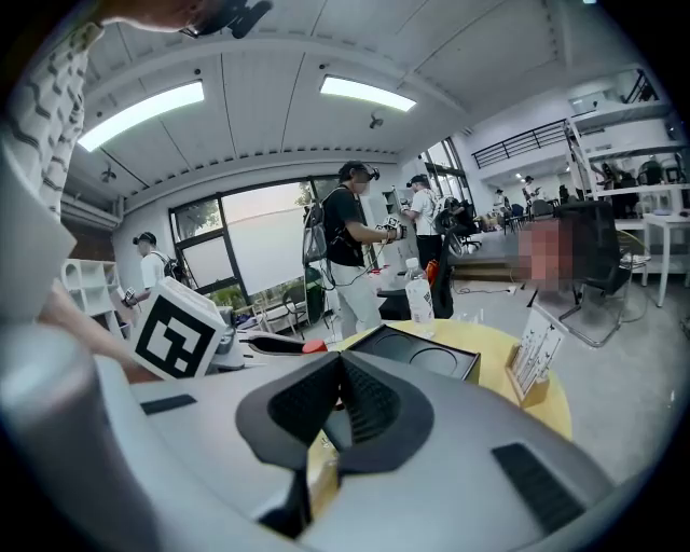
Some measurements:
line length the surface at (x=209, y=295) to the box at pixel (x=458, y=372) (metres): 3.17
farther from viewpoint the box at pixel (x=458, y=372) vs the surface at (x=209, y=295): surface at (x=209, y=295)
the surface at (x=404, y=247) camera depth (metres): 2.86
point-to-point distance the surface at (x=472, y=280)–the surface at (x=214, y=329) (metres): 3.02
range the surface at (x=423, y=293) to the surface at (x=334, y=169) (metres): 3.38
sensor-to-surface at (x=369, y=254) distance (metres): 3.33
